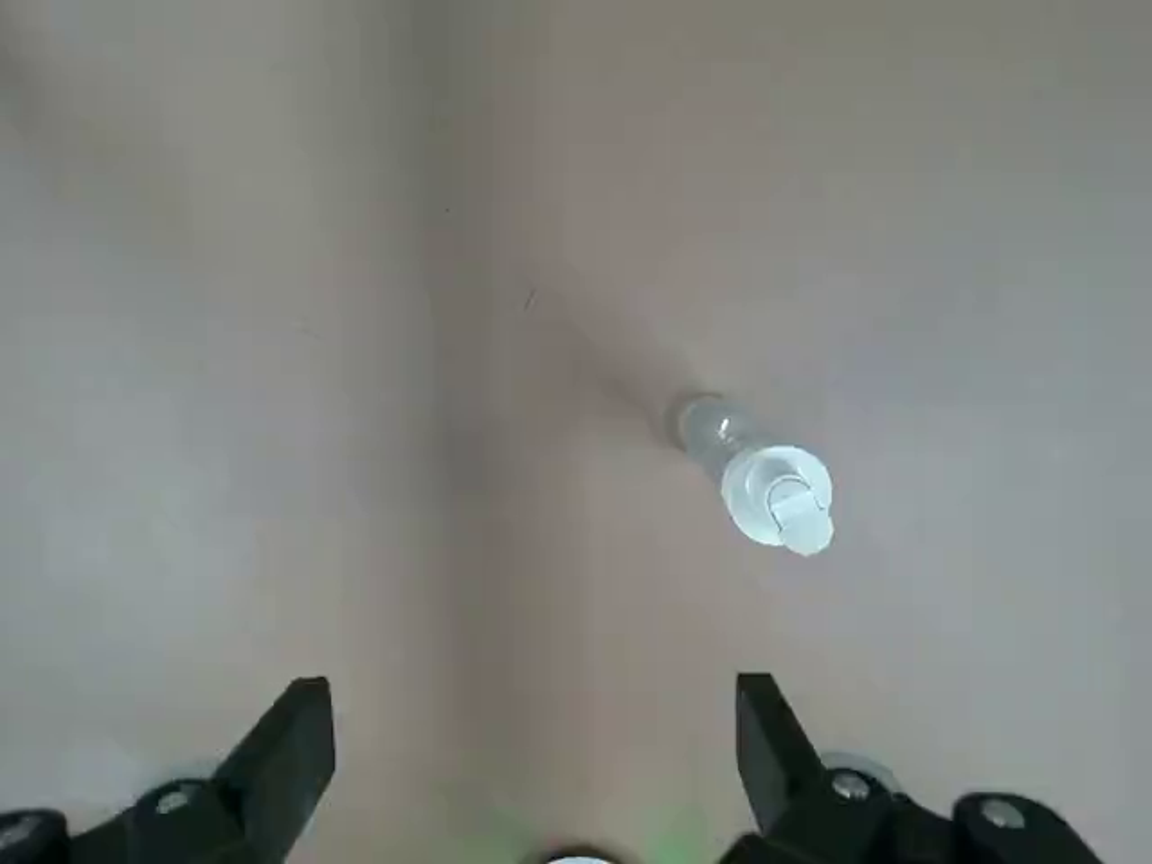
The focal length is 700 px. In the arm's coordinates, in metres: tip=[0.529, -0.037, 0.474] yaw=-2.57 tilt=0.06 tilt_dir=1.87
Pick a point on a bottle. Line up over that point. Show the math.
Bottle: pixel (774, 485)
Where the gripper would land: (578, 406)
Gap right in the image ≈ 0.110 m
Gap up in the image ≈ -0.010 m
Image right, in the arm's axes = (cos(yaw), sin(yaw)) = (cos(-2.57), sin(-2.57)) = (-0.841, -0.541)
Image up, in the arm's axes = (-sin(yaw), cos(yaw)) = (0.541, -0.841)
Move = gap right × image right + gap up × image up = 0.110 × (-0.841, -0.541) + (-0.010) × (0.541, -0.841) = (-0.098, -0.051) m
Target = tip + move = (0.529, -0.037) + (-0.098, -0.051) = (0.431, -0.088) m
Length of the move = √((-0.098)² + (-0.051)²) = 0.110 m
Already lined up (within 0.02 m)? 0.110 ≥ 0.02, so no
